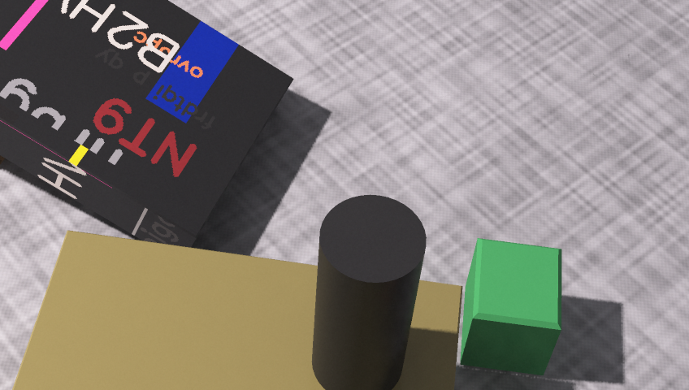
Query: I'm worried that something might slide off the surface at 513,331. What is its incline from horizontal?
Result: approx. 90°
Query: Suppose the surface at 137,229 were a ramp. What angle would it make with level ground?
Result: approx. 90°
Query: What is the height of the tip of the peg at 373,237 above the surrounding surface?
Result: approx. 0.054 meters
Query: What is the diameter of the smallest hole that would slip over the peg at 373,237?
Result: approx. 0.023 meters
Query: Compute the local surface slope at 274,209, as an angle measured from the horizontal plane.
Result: approx. 0°
